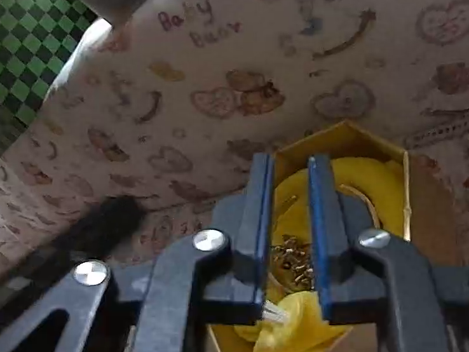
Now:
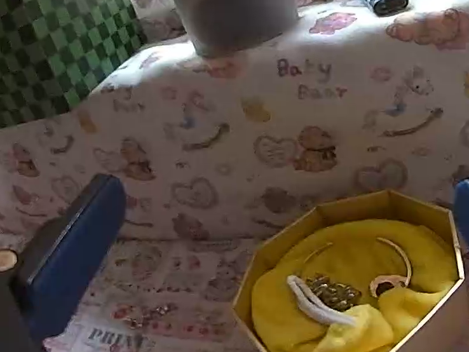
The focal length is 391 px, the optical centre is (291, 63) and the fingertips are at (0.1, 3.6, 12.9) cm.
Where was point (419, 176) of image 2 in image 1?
[389, 91]
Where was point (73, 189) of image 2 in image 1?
[82, 184]
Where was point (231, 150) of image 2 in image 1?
[175, 113]
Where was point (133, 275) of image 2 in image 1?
[152, 250]
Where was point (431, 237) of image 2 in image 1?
[398, 177]
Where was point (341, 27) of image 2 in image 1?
out of view
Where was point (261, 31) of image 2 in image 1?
out of view
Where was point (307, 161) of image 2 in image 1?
[251, 104]
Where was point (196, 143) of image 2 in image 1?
[142, 116]
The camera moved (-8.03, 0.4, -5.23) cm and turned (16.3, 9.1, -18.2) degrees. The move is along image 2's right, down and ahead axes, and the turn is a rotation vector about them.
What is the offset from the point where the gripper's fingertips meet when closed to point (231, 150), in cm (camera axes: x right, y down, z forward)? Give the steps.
In image 1: (175, 113)
Lens distortion: small
Corrected for the turn = (175, 113) rotated by (-16.3, -9.1, 18.2) degrees = (63, 183)
Shift in x = 63 - 231 = -168 px
Pixels from centre = 63 - 291 = -228 px
Depth = (focal length * move right - pixels from centre * move ahead) / shift = (391 * (-8.03) - (-228) * (-5.23)) / (-168) = (-3139.73 - 1192.44) / (-168) = -4332.17 / (-168) = 25.8 cm
Right of the camera ≈ -4.0 cm
Down from the camera ≈ 5.9 cm
Offset = (right, down, depth) - fingertips = (-4.0, 5.9, 25.8) - (0.1, 3.6, 12.9) = (-4.1, 2.3, 12.9) cm
Between the fingers? no
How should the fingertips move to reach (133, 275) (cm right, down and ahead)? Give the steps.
In image 1: (152, 250)
Lens distortion: significant, but it mostly cancels in the depth
Corrected for the turn = (152, 250) rotated by (-16.3, -9.1, 18.2) degrees = (-50, 353)
Shift in x = -50 - 133 = -183 px
Pixels from centre = -50 - 291 = -341 px
Depth = (focal length * move right - pixels from centre * move ahead) / shift = (391 * (-8.03) - (-341) * (-5.23)) / (-183) = (-3139.73 - 1783.43) / (-183) = -4923.16 / (-183) = 26.9 cm
Right of the camera ≈ -13.1 cm
Down from the camera ≈ 17.5 cm
Offset = (right, down, depth) - fingertips = (-13.1, 17.5, 26.9) - (0.1, 3.6, 12.9) = (-13.2, 13.9, 14.0) cm
Between the fingers? no
